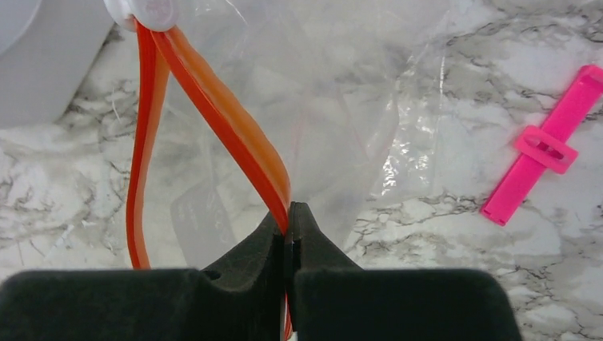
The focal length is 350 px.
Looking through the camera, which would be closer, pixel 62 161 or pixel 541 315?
pixel 541 315

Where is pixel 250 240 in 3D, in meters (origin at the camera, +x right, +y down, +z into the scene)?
(-0.015, 0.020, 0.099)

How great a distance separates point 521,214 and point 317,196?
19.6cm

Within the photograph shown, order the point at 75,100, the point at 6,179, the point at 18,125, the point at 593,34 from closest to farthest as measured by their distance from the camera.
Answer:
the point at 593,34 < the point at 18,125 < the point at 75,100 < the point at 6,179

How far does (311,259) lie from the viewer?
0.08 metres

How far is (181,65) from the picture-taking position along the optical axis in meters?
0.10

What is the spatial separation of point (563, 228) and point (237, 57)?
35.5 cm

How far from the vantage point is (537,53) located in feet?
1.00

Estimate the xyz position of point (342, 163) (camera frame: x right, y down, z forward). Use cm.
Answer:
(4.1, -0.7, 34.4)

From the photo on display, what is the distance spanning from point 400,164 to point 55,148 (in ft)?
1.23

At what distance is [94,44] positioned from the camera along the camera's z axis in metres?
0.34

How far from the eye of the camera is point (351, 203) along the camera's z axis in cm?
34.8

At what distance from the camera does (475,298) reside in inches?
1.26

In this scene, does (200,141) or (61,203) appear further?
(61,203)

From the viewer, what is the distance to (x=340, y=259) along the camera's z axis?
8.5 centimetres

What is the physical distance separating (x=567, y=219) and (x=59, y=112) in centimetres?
51.7

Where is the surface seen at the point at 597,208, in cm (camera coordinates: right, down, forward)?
(27.4, 3.6, 31.5)

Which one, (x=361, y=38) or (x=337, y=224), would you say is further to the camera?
(x=337, y=224)

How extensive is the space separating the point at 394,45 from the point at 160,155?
0.26m

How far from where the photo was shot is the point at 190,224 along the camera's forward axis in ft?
1.23

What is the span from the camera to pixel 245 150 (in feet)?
0.36

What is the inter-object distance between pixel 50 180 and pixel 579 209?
0.55 meters

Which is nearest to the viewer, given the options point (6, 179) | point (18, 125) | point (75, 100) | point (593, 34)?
point (593, 34)
